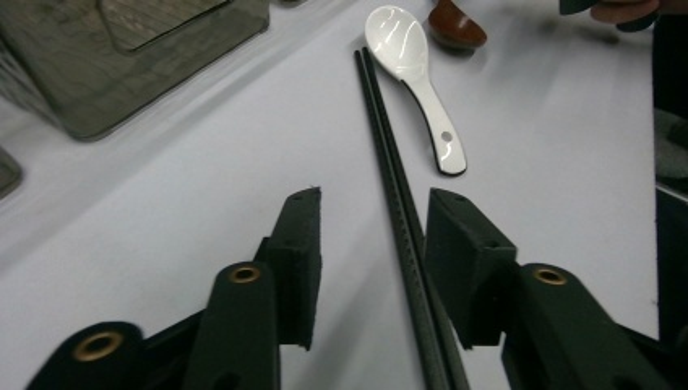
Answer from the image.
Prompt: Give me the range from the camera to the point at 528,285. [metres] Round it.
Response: It's about 0.07 metres away.

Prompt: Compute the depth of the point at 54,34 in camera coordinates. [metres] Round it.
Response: It's 0.14 metres away.

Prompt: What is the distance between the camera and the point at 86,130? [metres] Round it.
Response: Somewhere near 0.17 metres.

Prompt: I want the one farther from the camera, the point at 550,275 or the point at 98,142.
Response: The point at 98,142 lies farther out.

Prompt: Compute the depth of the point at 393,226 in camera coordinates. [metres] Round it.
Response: 0.16 metres, roughly.

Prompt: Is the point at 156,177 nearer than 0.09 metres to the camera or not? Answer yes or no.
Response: No

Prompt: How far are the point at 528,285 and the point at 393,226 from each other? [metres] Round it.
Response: I'd say 0.10 metres.

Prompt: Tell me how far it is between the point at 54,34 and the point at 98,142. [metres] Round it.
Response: roughly 0.05 metres

